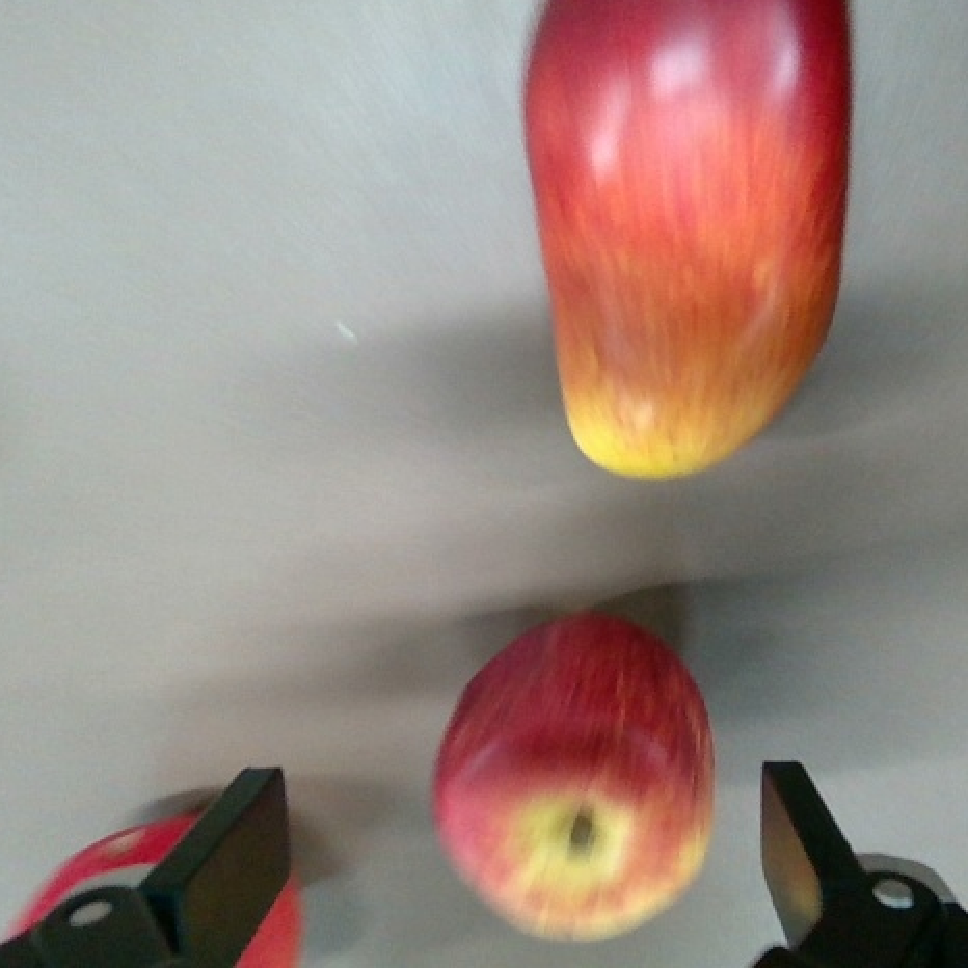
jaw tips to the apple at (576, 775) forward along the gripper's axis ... 0.009 meters.
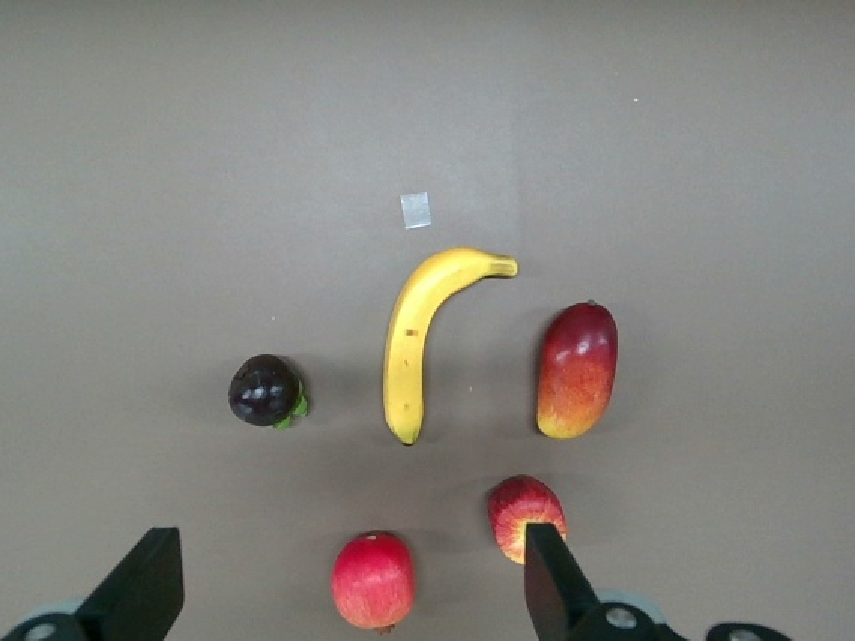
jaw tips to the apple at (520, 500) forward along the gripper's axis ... 0.312 meters.
